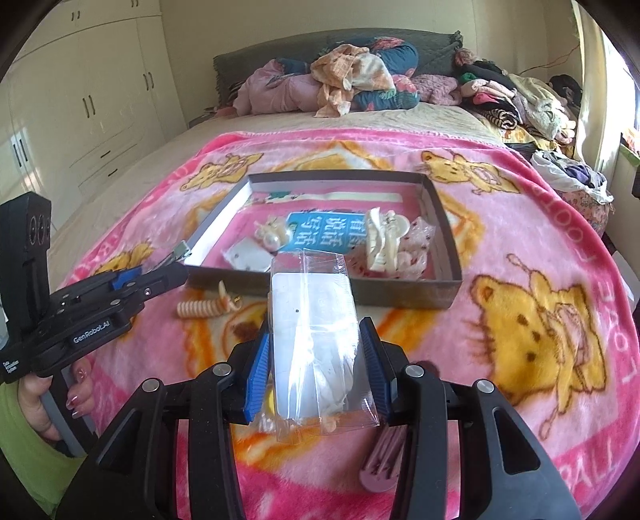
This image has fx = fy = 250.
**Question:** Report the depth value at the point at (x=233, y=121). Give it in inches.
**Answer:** 50.1 in

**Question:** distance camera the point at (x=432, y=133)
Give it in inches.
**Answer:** 24.2 in

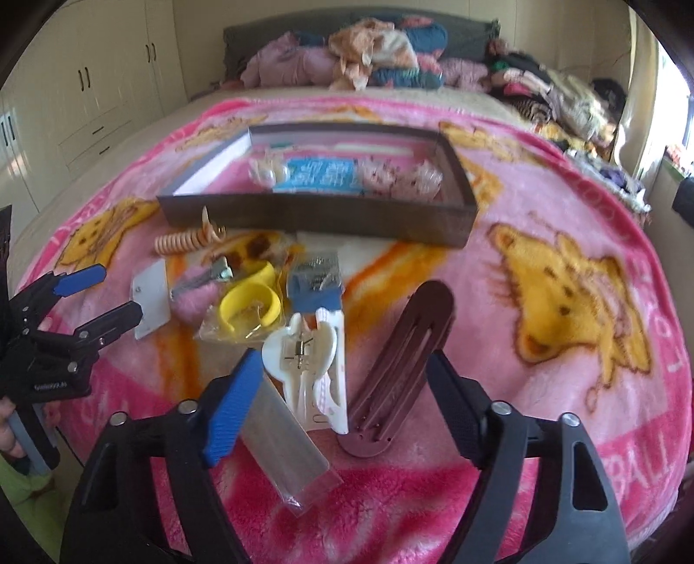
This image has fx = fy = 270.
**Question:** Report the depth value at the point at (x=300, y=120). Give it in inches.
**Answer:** 18.8 in

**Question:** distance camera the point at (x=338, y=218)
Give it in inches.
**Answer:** 8.1 in

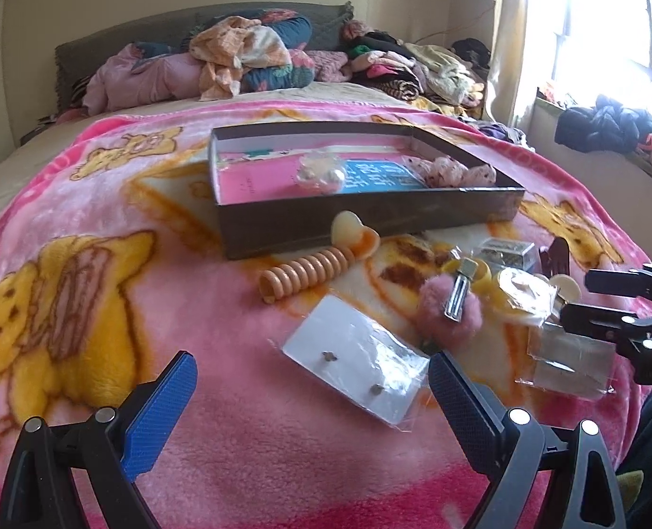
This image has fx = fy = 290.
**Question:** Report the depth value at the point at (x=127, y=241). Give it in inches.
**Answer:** 7.4 in

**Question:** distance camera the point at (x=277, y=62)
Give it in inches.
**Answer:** 38.2 in

